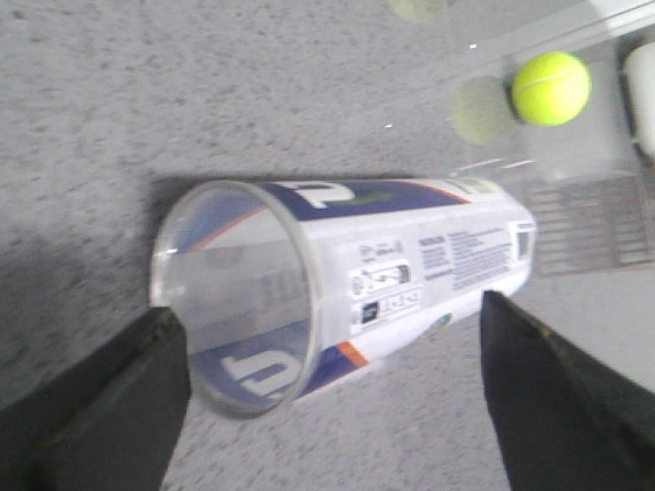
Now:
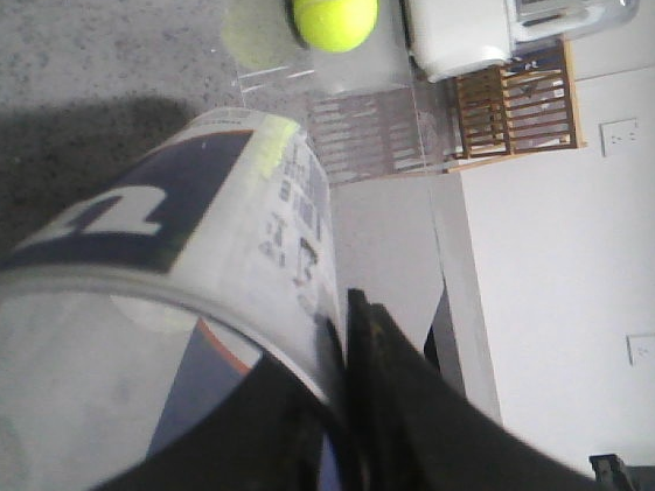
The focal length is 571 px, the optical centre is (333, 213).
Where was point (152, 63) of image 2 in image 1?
[403, 122]
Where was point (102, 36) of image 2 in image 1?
[374, 102]
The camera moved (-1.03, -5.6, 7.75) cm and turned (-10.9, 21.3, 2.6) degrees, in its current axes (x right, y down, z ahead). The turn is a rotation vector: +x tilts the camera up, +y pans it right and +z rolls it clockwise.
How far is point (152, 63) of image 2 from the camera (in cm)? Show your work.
Match in image 1: (403, 122)
Lens distortion: small
With the camera's turn undone = (403, 122) rotated by (10.9, -21.3, -2.6) degrees = (177, 2)
Shift in y = 2 - 63 = -61 px
Pixels from centre = 2 - 213 = -211 px
Depth = (focal length * move down - pixels from centre * move ahead) / shift = (571 * (-5.6) - (-211) * 7.75) / (-61) = (-3197.6 - (-1635.25)) / (-61) = -1562.35 / (-61) = 25.6 cm
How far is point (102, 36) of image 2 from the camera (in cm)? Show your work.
Match in image 1: (374, 102)
Lens distortion: small
With the camera's turn undone = (374, 102) rotated by (10.9, -21.3, -2.6) degrees = (143, -23)
Shift in y = -23 - 36 = -59 px
Pixels from centre = -23 - 213 = -236 px
Depth = (focal length * move down - pixels from centre * move ahead) / shift = (571 * (-5.6) - (-236) * 7.75) / (-59) = (-3197.6 - (-1829)) / (-59) = -1368.6 / (-59) = 23.2 cm
